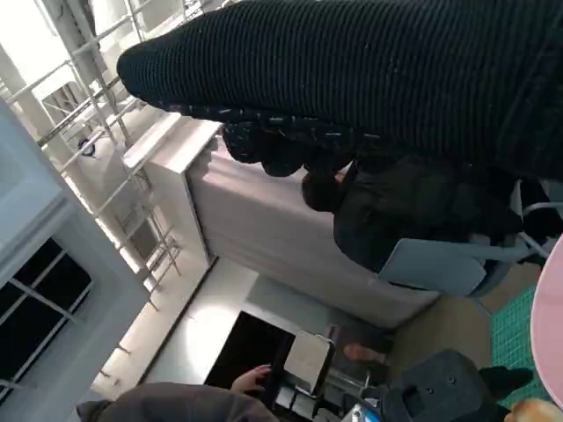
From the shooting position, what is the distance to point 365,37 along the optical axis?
0.192 feet

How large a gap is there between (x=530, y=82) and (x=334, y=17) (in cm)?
3.2

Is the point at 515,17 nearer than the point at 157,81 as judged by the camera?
Yes

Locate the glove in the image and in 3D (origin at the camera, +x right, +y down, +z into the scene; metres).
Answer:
[370,78], at (0.015, -0.022, 0.059)

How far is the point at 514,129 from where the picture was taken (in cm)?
5.3

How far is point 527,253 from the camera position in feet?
3.568

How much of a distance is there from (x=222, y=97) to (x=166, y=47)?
0.017 metres

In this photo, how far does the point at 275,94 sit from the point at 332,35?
14 mm

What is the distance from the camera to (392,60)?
57 mm

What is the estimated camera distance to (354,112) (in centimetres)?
6.3

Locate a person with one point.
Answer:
(175, 403)

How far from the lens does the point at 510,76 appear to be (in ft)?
0.165

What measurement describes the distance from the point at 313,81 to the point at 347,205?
1.162 m

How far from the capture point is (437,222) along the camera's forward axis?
1.070 meters

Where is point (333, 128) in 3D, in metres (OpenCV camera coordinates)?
(0.010, -0.015, 0.066)

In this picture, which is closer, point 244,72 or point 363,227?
point 244,72

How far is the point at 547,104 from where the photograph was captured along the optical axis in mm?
49

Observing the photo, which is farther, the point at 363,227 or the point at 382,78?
the point at 363,227

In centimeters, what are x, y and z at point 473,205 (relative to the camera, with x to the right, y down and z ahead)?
(56.5, -1.3, 103.0)
